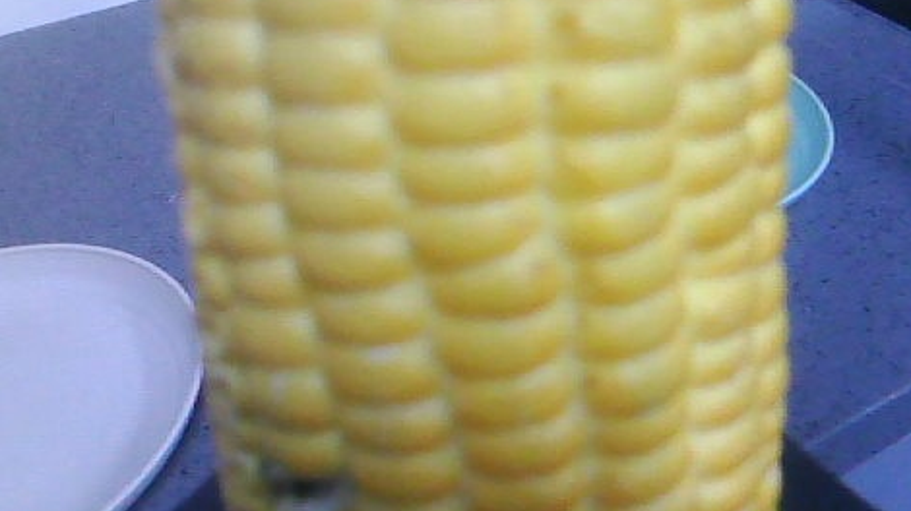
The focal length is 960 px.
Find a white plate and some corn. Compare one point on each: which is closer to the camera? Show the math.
White plate: pixel (53, 355), depth ≈ 48.3 cm
Corn: pixel (475, 18), depth ≈ 6.0 cm
Compare the depths: 6.0 < 48.3
Answer: corn
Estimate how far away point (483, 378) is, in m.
0.067
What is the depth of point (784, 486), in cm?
8.7
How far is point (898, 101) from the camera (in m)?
0.672
